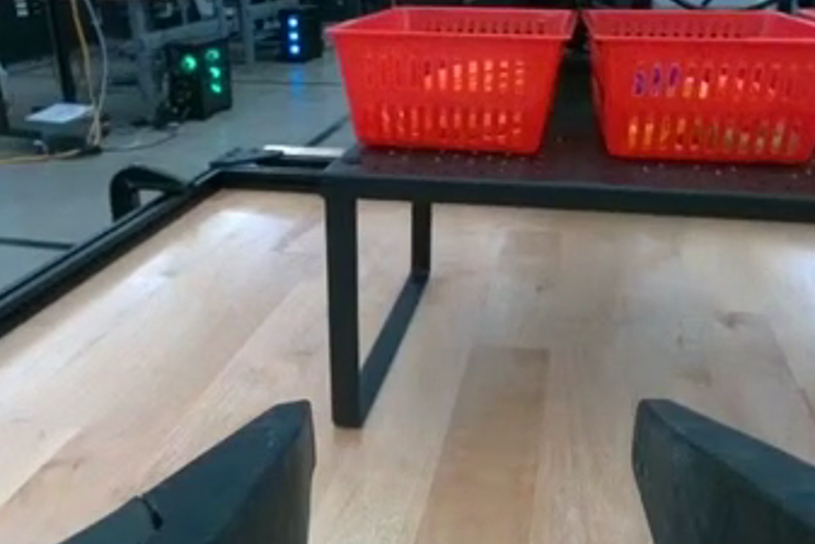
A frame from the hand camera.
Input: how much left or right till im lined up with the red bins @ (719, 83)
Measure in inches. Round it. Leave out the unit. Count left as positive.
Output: -5
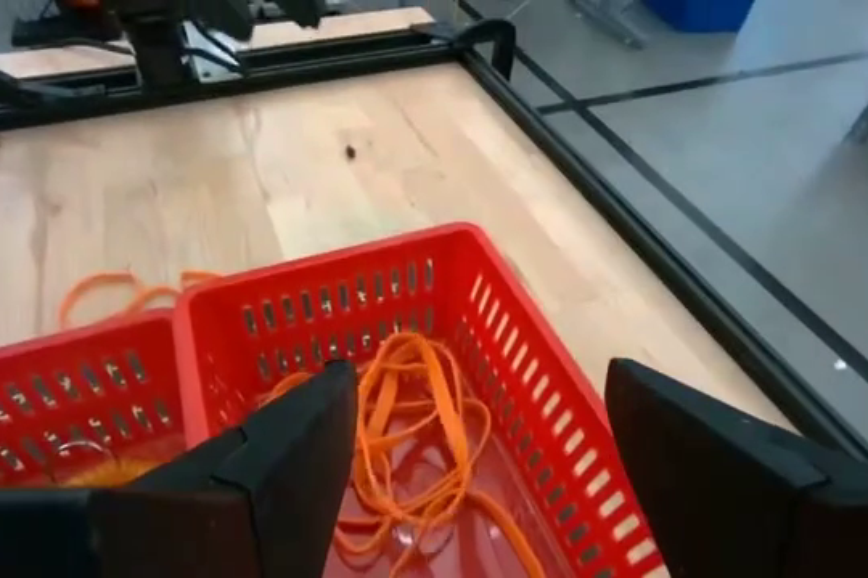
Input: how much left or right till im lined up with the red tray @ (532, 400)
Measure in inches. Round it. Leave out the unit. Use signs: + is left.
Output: -1
